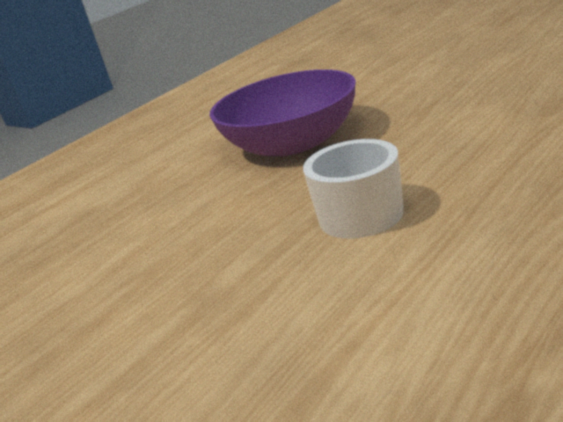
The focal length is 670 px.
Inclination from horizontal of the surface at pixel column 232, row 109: 68°
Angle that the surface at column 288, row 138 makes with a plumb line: 28°
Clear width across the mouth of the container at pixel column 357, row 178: 43 mm
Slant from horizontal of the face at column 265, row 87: 76°
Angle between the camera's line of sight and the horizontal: 27°
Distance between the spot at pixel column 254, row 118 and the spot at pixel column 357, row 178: 204 mm
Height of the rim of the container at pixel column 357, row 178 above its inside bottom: 29 mm
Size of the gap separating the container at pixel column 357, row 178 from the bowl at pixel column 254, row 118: 59 mm
